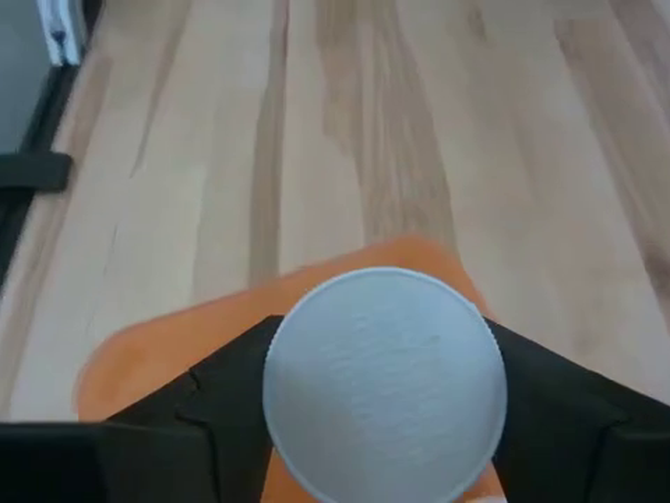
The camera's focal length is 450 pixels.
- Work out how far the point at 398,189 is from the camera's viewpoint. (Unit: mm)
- The camera is 243 mm from the point at 398,189.
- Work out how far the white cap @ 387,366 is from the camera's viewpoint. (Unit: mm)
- The camera is 79 mm from the white cap @ 387,366.
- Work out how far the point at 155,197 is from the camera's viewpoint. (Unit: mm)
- The camera is 250 mm from the point at 155,197.
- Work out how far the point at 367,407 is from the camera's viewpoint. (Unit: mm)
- The camera is 78 mm from the point at 367,407.
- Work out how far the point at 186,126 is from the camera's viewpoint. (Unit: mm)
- The camera is 275 mm from the point at 186,126.
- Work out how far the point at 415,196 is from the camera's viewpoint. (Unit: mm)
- The camera is 240 mm from the point at 415,196.
